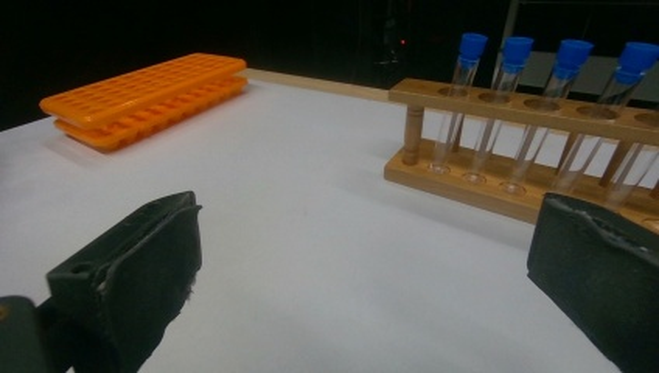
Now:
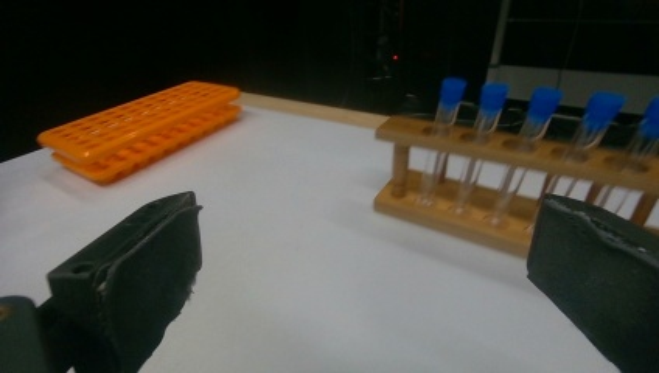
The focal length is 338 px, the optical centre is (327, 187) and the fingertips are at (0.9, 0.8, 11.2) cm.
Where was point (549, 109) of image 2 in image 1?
[577, 63]
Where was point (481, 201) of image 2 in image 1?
[496, 168]
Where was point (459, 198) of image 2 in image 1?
[473, 165]
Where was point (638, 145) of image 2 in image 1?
out of view
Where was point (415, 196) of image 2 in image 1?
[428, 163]
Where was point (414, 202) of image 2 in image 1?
[426, 169]
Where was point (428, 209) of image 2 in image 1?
[441, 176]
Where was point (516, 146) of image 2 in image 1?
[539, 105]
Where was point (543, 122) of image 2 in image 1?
[569, 76]
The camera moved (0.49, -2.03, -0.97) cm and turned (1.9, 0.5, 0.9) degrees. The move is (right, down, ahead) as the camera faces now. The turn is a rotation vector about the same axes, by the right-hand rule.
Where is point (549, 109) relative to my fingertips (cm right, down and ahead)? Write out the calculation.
Match in image 1: (577, 63)
Lens distortion: small
Corrected for the turn = (577, 63) rotated by (-1.9, -0.5, -0.9) degrees = (568, 73)
Disparity in y = 73 − 109 = -36 px
Pixels from centre = 73 − 187 = -114 px
Depth = (focal length × move down − pixels from centre × move ahead) / disparity = (338 × (-2.03) − (-114) × (-0.97)) / (-36) = (-686.14 − 110.58) / (-36) = -796.72 / (-36) = 22.1 cm
Right of the camera = (x − centre x) × depth / focal length = (549 − 327) × 22.1 / 338 = 14.5 cm
Down from the camera = (y − centre y) × depth / focal length = (109 − 187) × 22.1 / 338 = -5.1 cm
From the fingertips = (right, down, depth) − fingertips = (14.5, -5.1, 22.1) − (0.9, 0.8, 11.2) = (13.6, -5.9, 10.9) cm
Between the fingers? no
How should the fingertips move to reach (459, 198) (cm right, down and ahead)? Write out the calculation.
Match in image 1: (473, 165)
Lens distortion: small
Corrected for the turn = (473, 165) rotated by (-1.9, -0.5, -0.9) degrees = (469, 174)
Disparity in y = 174 − 198 = -24 px
Pixels from centre = 174 − 187 = -13 px
Depth = (focal length × move down − pixels from centre × move ahead) / disparity = (338 × (-2.03) − (-13) × (-0.97)) / (-24) = (-686.14 − 12.61) / (-24) = -698.75 / (-24) = 29.1 cm
Right of the camera = (x − centre x) × depth / focal length = (459 − 327) × 29.1 / 338 = 11.4 cm
Down from the camera = (y − centre y) × depth / focal length = (198 − 187) × 29.1 / 338 = 0.9 cm
From the fingertips = (right, down, depth) − fingertips = (11.4, 0.9, 29.1) − (0.9, 0.8, 11.2) = (10.5, 0.1, 17.9) cm
Between the fingers? no
